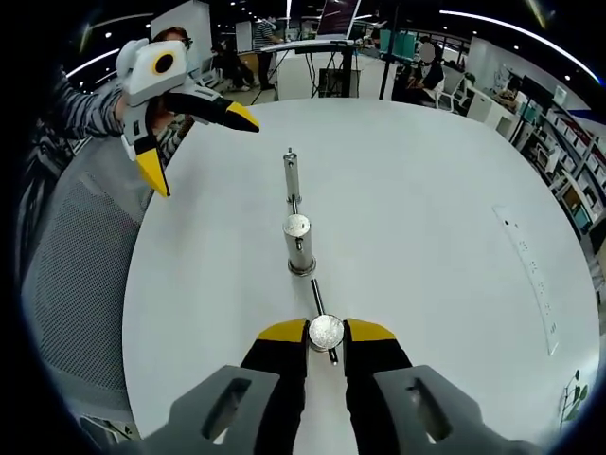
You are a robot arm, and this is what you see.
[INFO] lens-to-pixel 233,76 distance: 2.630 m
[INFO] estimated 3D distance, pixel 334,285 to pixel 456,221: 0.194 m
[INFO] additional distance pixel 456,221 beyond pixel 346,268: 0.037 m
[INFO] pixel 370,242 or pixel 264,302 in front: Pixel 264,302
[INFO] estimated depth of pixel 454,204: 0.244 m
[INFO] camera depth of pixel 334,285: 0.179 m
